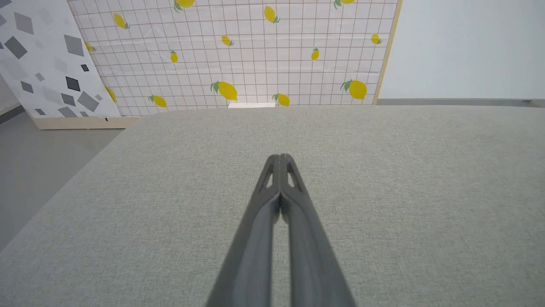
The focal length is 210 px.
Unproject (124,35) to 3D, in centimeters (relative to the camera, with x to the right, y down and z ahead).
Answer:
(-55.1, -41.8, 76.9)

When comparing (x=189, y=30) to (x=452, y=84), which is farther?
(x=452, y=84)

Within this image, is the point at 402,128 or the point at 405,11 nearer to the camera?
the point at 402,128

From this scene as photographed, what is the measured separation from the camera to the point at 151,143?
0.356 metres

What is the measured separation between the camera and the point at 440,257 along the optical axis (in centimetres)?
18.5

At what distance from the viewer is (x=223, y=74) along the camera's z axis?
33.40 inches

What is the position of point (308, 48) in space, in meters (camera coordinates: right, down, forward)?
(0.138, -0.364, 0.778)

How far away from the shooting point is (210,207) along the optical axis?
23.7cm

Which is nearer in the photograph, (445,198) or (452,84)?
(445,198)

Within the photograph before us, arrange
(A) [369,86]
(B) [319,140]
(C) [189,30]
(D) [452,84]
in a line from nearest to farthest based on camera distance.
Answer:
(B) [319,140], (C) [189,30], (A) [369,86], (D) [452,84]

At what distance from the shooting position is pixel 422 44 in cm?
85.5

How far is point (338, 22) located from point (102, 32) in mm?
871

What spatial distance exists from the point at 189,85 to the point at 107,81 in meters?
0.358

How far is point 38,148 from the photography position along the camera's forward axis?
0.940 meters

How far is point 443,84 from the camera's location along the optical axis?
95.5 centimetres

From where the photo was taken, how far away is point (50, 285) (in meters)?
0.183

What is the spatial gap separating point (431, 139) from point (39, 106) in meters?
1.527

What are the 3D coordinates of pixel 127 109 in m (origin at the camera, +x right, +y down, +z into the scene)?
(-0.666, -0.171, 0.961)

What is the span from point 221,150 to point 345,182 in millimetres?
183

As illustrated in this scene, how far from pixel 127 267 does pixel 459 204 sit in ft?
1.155

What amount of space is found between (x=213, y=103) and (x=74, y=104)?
2.193ft

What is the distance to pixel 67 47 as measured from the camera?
2.589 feet

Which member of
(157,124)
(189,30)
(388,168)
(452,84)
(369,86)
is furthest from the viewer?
(452,84)
